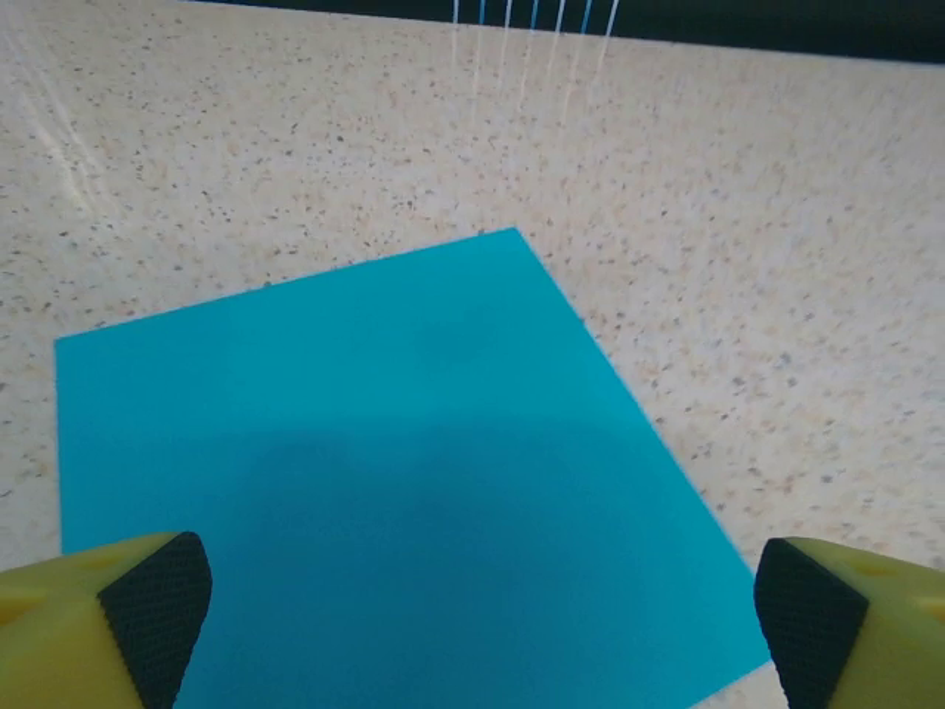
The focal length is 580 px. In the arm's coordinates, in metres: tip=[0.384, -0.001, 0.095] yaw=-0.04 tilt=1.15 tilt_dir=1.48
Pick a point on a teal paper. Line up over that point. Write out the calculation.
Teal paper: pixel (445, 517)
Where the gripper would land: (451, 661)
Offset right in the image: about -0.004 m
Offset up in the image: about 0.040 m
Image right, in the arm's axes = (cos(yaw), sin(yaw)) = (cos(-0.04), sin(-0.04)) = (0.999, -0.040)
Image up, in the arm's axes = (-sin(yaw), cos(yaw)) = (0.040, 0.999)
Move = offset right * image right + offset up * image up = -0.004 * (0.999, -0.040) + 0.040 * (0.040, 0.999) = (-0.002, 0.040) m
Target = tip + move = (0.384, -0.001) + (-0.002, 0.040) = (0.382, 0.039) m
Length of the move = sqrt((-0.002)^2 + 0.040^2) = 0.040 m
Lined up before moving (within 0.02 m)? 0.040 >= 0.02, so no
